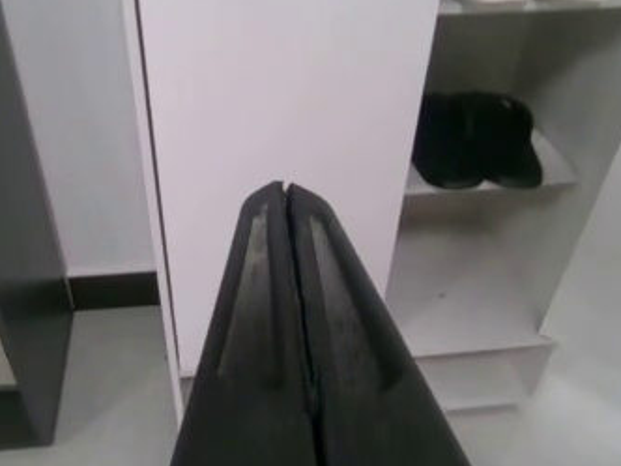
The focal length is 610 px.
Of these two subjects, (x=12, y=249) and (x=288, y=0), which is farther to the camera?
(x=12, y=249)

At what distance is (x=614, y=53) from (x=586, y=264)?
237 millimetres

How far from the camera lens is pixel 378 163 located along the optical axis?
2.009 ft

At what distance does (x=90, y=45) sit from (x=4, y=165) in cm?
19.1

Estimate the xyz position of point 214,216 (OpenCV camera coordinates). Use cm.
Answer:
(-10.0, -1.7, 61.4)

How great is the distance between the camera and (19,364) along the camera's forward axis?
0.702 m

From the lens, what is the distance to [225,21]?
500mm

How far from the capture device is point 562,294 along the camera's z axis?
785 millimetres

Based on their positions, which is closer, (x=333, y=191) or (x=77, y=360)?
(x=333, y=191)

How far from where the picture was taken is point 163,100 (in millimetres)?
529

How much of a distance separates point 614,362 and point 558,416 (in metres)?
0.179

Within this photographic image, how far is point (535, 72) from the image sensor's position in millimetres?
835

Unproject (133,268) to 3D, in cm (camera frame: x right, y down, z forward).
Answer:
(-29.5, 5.9, 98.5)

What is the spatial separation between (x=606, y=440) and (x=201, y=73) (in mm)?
766

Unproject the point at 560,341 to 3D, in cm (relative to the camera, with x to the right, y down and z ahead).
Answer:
(31.5, 13.9, 81.8)

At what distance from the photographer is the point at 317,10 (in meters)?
0.509

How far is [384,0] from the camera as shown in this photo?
516mm

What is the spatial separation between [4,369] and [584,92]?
75.2 cm

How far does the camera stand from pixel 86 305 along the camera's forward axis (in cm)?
99.6

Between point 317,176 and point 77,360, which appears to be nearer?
point 317,176

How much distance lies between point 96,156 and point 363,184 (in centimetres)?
42.8

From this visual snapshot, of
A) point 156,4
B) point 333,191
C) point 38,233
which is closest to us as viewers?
point 156,4

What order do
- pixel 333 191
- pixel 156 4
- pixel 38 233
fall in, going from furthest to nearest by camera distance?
pixel 38 233 → pixel 333 191 → pixel 156 4
